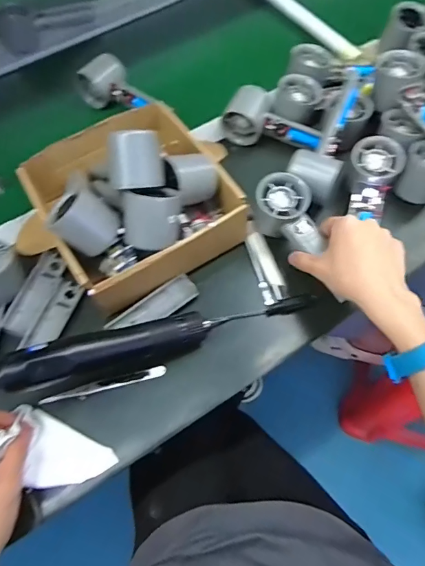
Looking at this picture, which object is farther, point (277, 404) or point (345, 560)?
point (277, 404)

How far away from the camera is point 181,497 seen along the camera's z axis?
49.1 cm

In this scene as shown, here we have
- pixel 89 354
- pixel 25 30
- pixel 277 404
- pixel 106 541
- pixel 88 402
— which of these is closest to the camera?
pixel 89 354

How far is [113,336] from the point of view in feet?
1.313

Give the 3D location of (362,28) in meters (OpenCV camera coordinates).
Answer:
(0.386, -0.657, 1.065)

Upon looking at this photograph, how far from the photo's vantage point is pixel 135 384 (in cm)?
43.6

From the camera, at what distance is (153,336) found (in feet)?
1.347

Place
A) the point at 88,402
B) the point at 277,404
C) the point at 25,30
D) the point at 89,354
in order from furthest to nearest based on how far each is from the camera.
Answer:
1. the point at 277,404
2. the point at 25,30
3. the point at 88,402
4. the point at 89,354

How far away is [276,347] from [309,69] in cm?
38.5

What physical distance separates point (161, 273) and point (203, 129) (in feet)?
0.782

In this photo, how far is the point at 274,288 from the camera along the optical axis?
0.480 metres

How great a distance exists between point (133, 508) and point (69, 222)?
14.80 inches

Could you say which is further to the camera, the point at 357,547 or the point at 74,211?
the point at 357,547

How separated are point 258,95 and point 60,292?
36.0cm

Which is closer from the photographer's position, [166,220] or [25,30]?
[166,220]

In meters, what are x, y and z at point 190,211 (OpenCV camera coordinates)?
(-0.026, -0.084, 0.488)

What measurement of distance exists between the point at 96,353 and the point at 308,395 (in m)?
0.860

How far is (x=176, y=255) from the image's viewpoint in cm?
44.4

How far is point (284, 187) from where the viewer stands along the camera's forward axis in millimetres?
464

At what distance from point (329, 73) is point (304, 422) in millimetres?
875

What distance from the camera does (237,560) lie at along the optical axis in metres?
0.451

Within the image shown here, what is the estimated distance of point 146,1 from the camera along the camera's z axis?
0.761 meters

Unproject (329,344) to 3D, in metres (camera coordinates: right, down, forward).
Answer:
(0.296, 0.156, 1.043)
